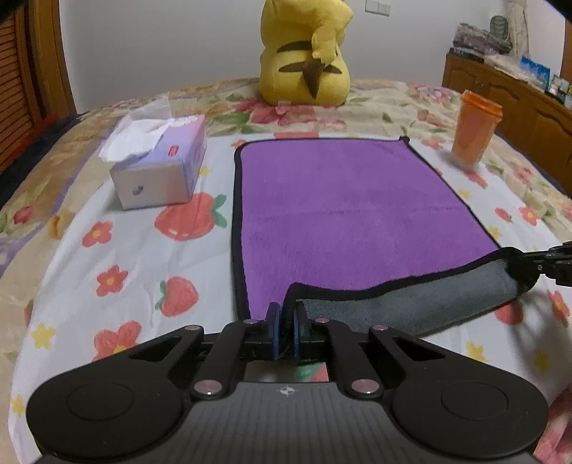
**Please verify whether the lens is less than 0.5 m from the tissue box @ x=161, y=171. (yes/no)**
Yes.

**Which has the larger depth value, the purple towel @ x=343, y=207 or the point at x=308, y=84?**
The point at x=308, y=84.

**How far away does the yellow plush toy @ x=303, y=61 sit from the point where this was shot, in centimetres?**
49.5 cm.

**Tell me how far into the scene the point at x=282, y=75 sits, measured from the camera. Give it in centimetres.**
52.2 cm.

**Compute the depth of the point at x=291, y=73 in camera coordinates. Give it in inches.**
20.2 in.

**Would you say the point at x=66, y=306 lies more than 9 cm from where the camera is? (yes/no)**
Yes.

